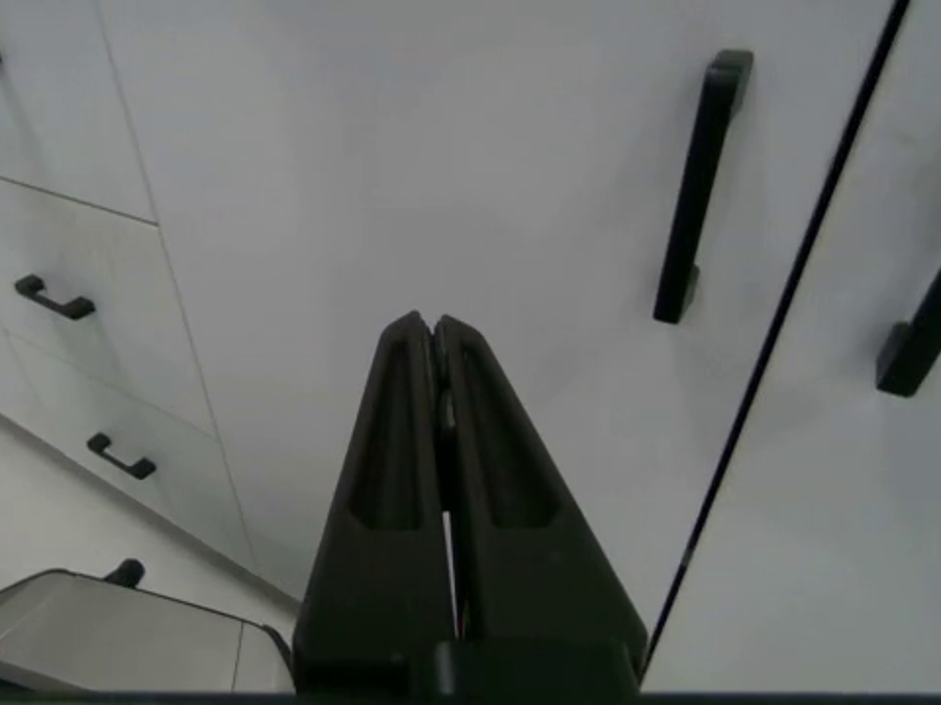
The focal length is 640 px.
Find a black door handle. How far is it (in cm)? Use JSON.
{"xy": [728, 71], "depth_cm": 20.1}
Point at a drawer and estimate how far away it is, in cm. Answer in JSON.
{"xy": [40, 235], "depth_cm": 58.4}
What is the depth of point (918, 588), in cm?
29.3
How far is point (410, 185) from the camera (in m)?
0.321
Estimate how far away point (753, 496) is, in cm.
31.4
